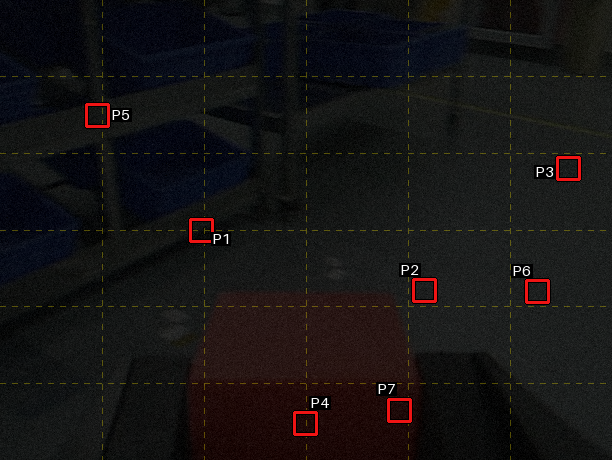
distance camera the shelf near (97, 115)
It's 5.6 ft away.
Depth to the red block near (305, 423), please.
Around 0.3 ft.
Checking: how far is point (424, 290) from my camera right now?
Estimated at 6.9 ft.
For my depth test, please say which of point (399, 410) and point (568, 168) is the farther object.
Point (568, 168), it's more distant.
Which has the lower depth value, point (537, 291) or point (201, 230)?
Point (537, 291), it seems.
